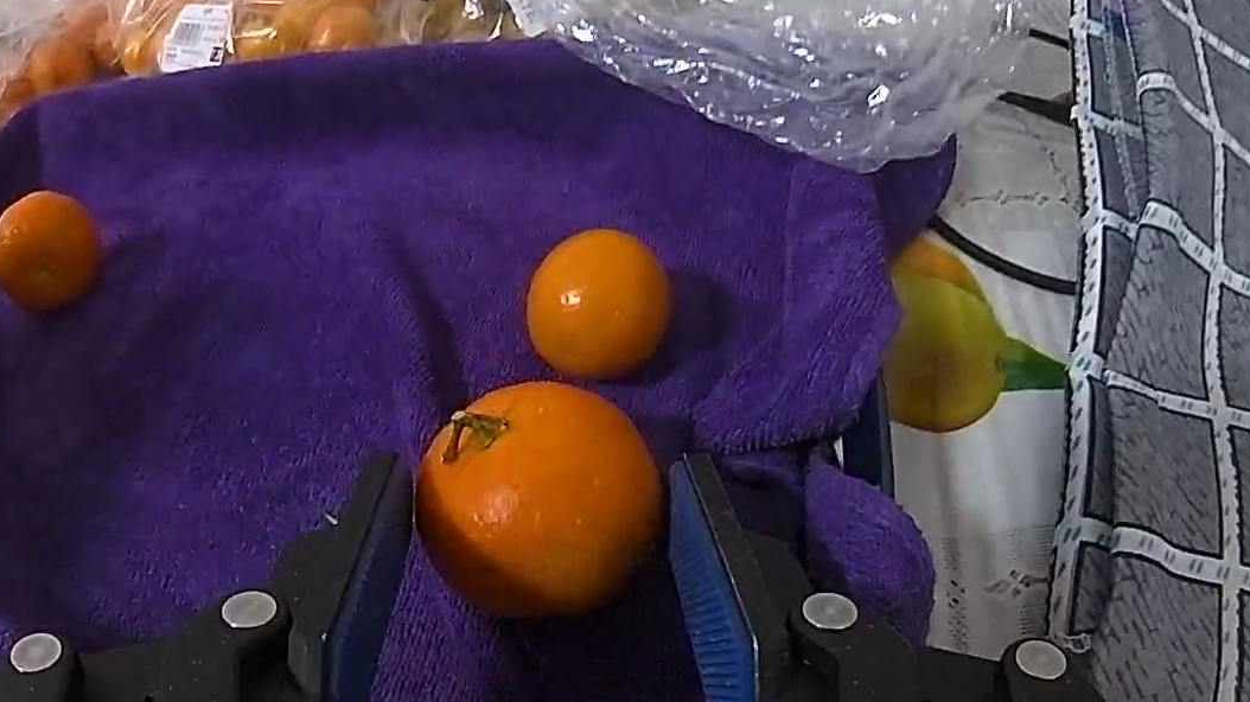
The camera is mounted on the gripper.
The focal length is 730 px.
### Against the oval orange fruit @ <539, 486>, is the purple towel @ <329, 235> positioned right or left in this shot?
Left.

### Is the oval orange fruit @ <539, 486> less wide than 2 cm?
Nope.

### As the frame is displayed, does the oval orange fruit @ <539, 486> sit down or up from the purple towel @ <329, 235>?
Down.

### Is the oval orange fruit @ <539, 486> at a smaller or larger distance from the camera than the purple towel @ <329, 235>? Say closer or farther.
Closer.

